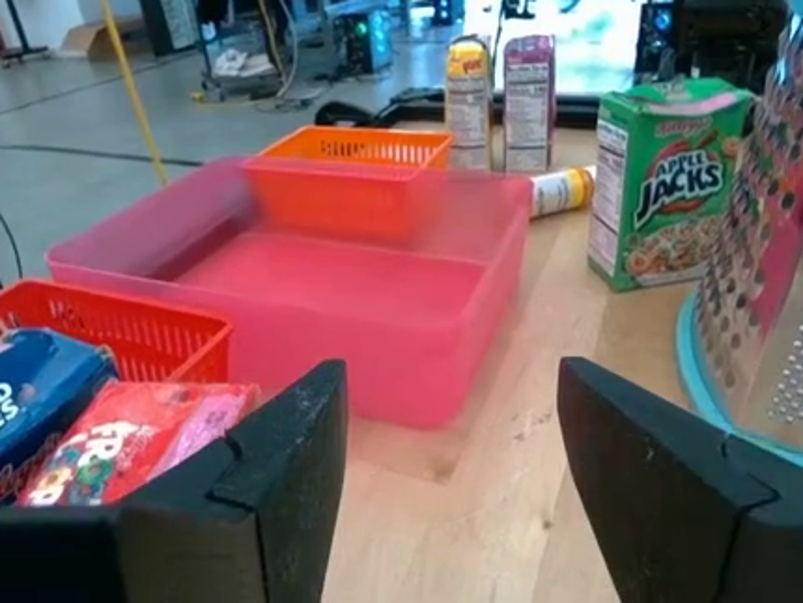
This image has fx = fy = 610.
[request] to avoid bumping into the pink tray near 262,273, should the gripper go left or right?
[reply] Right.
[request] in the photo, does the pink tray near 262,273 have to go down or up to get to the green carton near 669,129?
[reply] Up.
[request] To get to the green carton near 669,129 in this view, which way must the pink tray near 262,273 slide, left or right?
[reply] Right.
